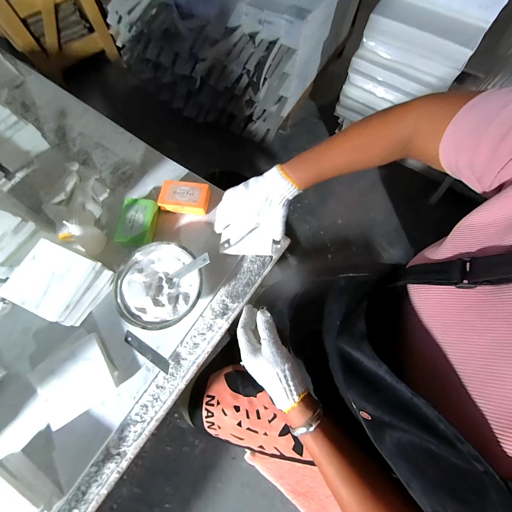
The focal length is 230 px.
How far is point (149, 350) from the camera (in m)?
0.389
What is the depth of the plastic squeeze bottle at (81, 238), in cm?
41.2
